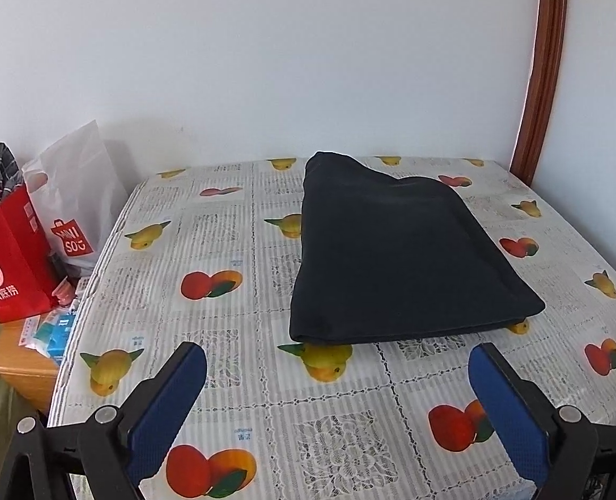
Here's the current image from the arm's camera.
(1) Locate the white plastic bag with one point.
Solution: (77,203)
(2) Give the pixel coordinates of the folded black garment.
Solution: (396,256)
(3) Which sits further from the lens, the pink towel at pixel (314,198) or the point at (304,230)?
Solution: I can't find the pink towel in this picture.
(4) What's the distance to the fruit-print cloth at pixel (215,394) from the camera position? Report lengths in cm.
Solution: ~28.7 cm
